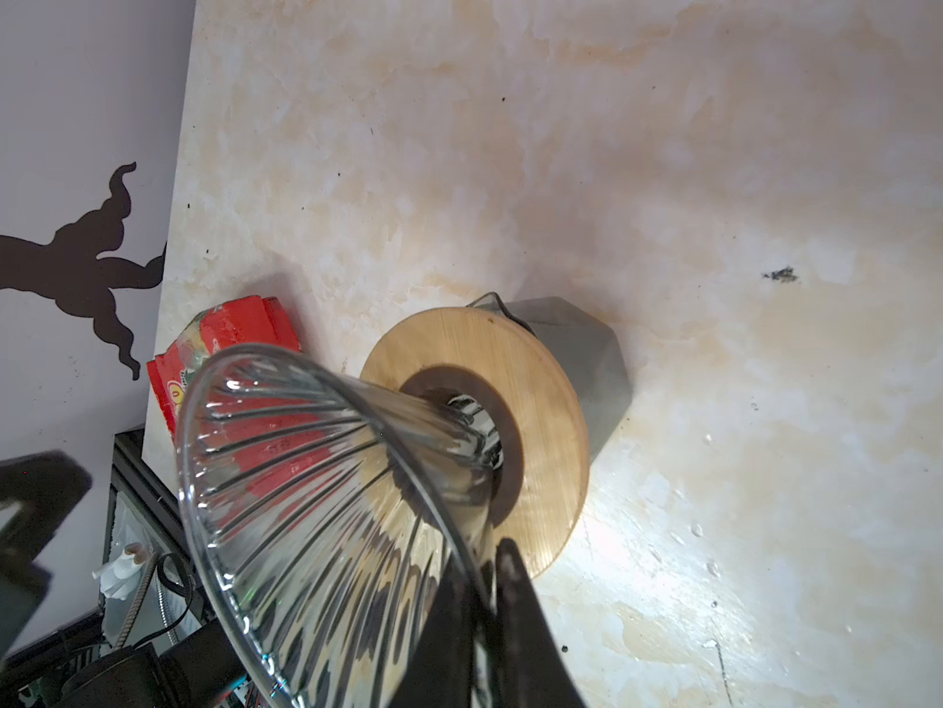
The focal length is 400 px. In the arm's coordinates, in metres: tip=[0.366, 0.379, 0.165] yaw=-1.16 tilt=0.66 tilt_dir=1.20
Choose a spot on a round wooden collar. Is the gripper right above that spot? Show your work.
Round wooden collar: at (461, 350)
Going straight down, the gripper lands at: (540, 495)
Offset right in the picture: about -0.030 m
Offset up in the picture: about 0.045 m
Picture right, in the arm's axes = (cos(yaw), sin(yaw)) = (cos(-1.16), sin(-1.16)) = (0.399, -0.917)
Picture up, in the arm's axes = (-sin(yaw), cos(yaw)) = (0.917, 0.399)
Move = offset right * picture right + offset up * picture up = -0.030 * (0.399, -0.917) + 0.045 * (0.917, 0.399) = (0.029, 0.045) m
Target = tip + move = (0.366, 0.379) + (0.029, 0.045) = (0.395, 0.424) m
Distance to move = sqrt(0.029^2 + 0.045^2) = 0.054 m
Lined up (within 0.02 m)? 0.054 >= 0.02, so no
